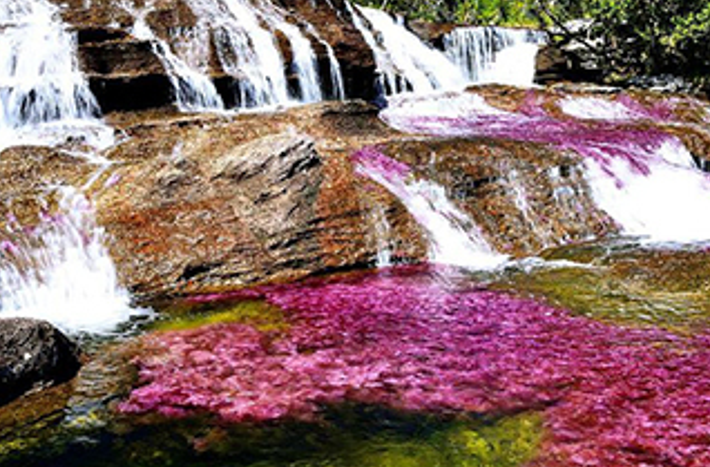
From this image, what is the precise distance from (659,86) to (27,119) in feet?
79.0

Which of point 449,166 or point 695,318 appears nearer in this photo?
point 695,318

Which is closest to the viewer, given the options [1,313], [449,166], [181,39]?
[1,313]

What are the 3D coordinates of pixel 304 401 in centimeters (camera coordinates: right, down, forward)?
(-46, 163, 594)

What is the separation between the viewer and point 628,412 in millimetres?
5052

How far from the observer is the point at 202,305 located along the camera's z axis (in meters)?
9.35

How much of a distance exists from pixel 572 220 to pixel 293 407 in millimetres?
8590

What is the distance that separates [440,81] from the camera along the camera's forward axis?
26.2 meters

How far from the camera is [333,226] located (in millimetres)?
11263

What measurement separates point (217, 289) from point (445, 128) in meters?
10.1

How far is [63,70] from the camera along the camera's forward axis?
58.0 feet

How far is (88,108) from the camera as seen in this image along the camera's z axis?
1708 centimetres

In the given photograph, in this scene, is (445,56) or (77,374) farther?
(445,56)

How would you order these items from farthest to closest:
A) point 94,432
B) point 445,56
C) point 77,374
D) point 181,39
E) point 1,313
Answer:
point 445,56
point 181,39
point 1,313
point 77,374
point 94,432

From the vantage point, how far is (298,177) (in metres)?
11.8

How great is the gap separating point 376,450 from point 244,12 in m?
20.3

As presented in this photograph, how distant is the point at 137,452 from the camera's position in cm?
524

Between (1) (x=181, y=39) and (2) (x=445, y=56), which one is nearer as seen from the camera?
(1) (x=181, y=39)

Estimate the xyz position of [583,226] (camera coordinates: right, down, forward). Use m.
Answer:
(4.74, -0.11, 12.45)

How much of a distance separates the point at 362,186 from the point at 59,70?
1026cm

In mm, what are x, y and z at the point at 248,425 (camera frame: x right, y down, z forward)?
(-934, 1745, 5565)

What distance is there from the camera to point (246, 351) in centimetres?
728

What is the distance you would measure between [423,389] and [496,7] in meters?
51.3
